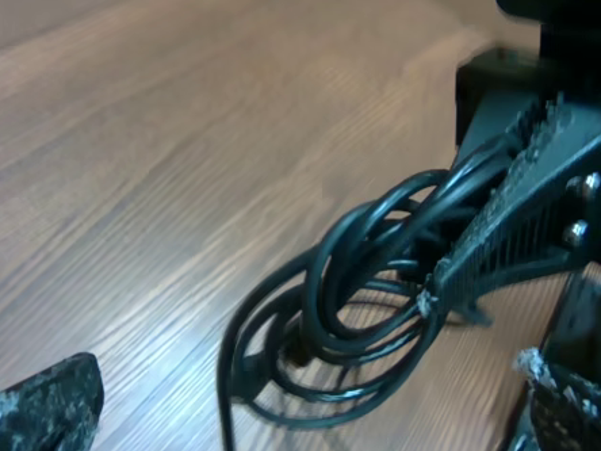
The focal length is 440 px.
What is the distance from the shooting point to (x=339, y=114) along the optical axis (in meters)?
0.628

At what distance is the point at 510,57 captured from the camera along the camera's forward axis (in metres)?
0.173

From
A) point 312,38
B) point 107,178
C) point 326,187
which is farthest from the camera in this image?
point 312,38

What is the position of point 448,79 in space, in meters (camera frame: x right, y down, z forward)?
(0.250, -0.246, 0.725)

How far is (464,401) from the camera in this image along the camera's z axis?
0.446 meters

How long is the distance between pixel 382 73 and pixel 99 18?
422 mm

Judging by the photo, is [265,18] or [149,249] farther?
[265,18]

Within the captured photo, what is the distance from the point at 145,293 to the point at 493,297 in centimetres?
39.4

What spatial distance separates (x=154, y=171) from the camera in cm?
51.8

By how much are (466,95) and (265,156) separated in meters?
0.403

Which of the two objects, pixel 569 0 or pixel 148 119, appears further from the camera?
pixel 148 119

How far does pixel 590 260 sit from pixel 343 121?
0.489 metres

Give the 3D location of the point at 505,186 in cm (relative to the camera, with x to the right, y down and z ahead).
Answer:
(6.4, -1.2, 13.3)

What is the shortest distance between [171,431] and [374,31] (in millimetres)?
673

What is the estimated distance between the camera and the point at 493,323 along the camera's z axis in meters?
0.500

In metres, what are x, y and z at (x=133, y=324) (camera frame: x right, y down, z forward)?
(-0.158, 0.094, 0.425)

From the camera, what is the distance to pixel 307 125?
0.605 meters

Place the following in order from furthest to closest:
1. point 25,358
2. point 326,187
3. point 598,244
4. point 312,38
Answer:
1. point 312,38
2. point 326,187
3. point 25,358
4. point 598,244

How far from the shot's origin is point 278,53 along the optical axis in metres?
0.669

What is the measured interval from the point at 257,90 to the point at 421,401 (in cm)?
45.0

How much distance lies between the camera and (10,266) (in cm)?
43.1

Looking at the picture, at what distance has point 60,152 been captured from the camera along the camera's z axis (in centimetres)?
50.7

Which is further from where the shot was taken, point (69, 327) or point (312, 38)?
point (312, 38)
